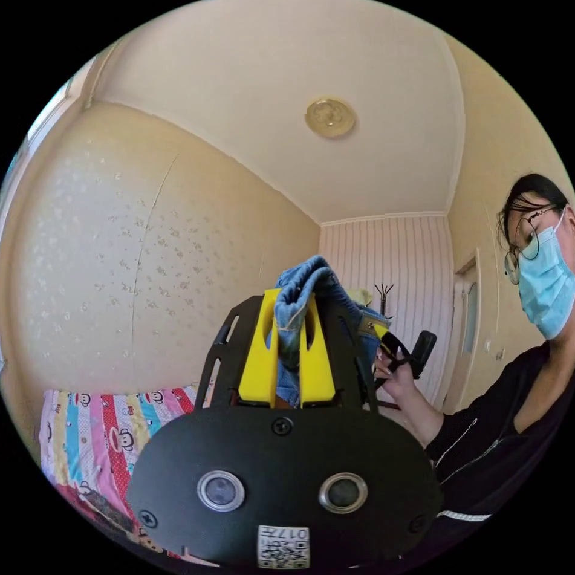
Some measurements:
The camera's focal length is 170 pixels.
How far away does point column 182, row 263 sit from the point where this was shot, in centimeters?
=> 138.0 cm or so.
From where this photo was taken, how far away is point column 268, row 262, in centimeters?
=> Maybe 229.4 cm.
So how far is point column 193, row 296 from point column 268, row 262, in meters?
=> It's about 1.113 m.
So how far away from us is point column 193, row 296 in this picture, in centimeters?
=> The depth is 147.0 cm.
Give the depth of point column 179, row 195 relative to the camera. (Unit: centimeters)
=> About 129.5 cm.
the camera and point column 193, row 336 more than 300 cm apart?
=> No.
